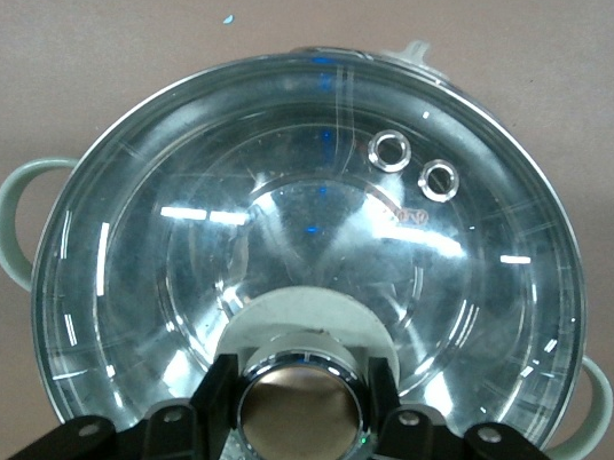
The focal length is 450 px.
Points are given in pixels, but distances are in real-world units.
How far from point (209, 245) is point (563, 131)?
0.816 ft

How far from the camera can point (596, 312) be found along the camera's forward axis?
1.054ft

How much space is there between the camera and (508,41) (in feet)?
0.94

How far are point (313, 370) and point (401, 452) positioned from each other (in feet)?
0.14

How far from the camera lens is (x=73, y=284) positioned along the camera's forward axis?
0.656ft

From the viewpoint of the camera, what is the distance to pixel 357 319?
0.16 metres

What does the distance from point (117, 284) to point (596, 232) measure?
0.31 meters

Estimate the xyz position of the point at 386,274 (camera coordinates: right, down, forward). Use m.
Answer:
(0.039, 0.022, 0.216)

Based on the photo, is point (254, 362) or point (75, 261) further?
point (75, 261)

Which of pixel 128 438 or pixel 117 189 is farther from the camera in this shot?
pixel 117 189

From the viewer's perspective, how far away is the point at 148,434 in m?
0.11

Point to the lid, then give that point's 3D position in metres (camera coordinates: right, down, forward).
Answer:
(304, 211), at (-0.001, -0.009, 0.214)

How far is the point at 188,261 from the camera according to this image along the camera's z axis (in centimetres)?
22.2

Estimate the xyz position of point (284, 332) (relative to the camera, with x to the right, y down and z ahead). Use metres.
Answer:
(-0.008, 0.036, 0.158)

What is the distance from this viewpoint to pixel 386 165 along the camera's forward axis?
0.659 ft

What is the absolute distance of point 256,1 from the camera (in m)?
0.29

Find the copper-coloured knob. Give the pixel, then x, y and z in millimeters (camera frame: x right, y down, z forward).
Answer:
(301, 415), at (-1, 57, 137)

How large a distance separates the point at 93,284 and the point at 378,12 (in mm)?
236

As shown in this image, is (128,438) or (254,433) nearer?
(128,438)
